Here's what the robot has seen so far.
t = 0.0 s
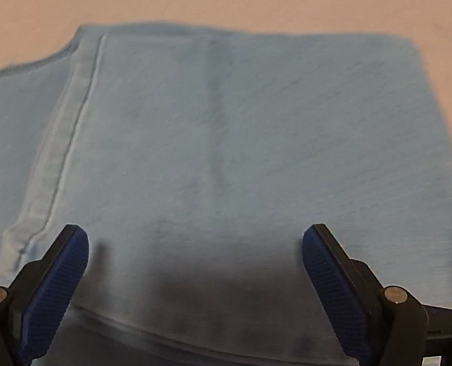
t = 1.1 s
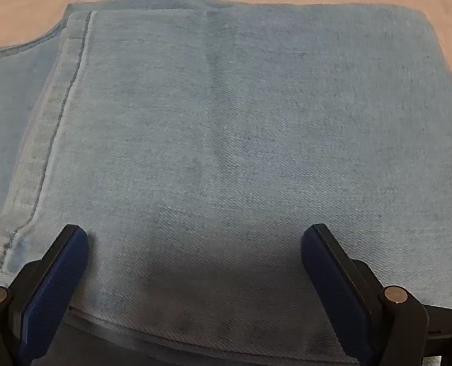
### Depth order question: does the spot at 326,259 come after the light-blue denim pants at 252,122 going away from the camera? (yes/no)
no

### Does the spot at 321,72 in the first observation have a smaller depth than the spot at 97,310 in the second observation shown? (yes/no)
no

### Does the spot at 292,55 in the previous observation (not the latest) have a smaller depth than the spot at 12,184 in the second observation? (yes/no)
no

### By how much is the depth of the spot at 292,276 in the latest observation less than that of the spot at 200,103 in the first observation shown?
52 mm

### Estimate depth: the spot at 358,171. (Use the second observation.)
around 131 mm

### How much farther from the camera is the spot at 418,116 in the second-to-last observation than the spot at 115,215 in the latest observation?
22 mm

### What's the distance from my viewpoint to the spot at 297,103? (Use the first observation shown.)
around 163 mm

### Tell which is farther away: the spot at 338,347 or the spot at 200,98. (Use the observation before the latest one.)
the spot at 200,98

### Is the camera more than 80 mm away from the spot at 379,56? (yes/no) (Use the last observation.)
yes

